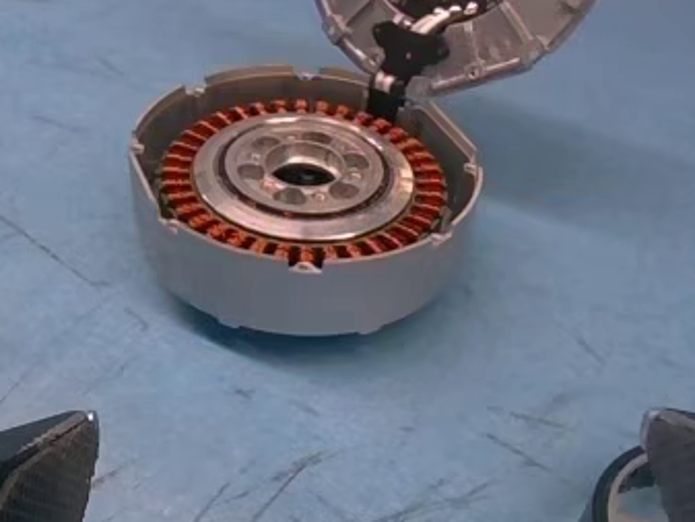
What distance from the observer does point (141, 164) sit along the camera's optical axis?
0.219 metres

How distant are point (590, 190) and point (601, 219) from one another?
15 millimetres

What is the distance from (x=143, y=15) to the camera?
33.7 cm

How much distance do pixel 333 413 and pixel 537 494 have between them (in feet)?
0.167

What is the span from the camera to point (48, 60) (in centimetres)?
30.4

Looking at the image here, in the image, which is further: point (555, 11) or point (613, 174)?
point (613, 174)

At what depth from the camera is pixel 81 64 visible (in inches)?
12.00

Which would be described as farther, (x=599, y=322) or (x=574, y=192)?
(x=574, y=192)

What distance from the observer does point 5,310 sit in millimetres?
209

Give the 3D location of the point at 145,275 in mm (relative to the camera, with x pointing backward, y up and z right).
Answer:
(-225, -4, -56)

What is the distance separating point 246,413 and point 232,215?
0.162 feet

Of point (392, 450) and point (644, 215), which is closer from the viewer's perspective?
point (392, 450)

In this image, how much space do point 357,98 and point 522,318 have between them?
8.4 centimetres

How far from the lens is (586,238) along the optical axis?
0.262m

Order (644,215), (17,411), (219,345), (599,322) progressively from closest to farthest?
1. (17,411)
2. (219,345)
3. (599,322)
4. (644,215)

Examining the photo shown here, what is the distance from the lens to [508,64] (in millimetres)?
236

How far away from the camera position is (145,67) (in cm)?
30.9

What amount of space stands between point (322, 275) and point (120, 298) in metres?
0.063

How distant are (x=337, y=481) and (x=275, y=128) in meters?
0.103

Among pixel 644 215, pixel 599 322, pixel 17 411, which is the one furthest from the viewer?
pixel 644 215

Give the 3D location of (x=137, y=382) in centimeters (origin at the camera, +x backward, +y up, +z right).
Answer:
(-19.7, -3.0, -5.2)

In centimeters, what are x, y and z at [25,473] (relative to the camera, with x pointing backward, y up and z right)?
(-7.6, -2.1, -3.2)

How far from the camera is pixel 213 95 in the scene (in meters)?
0.245
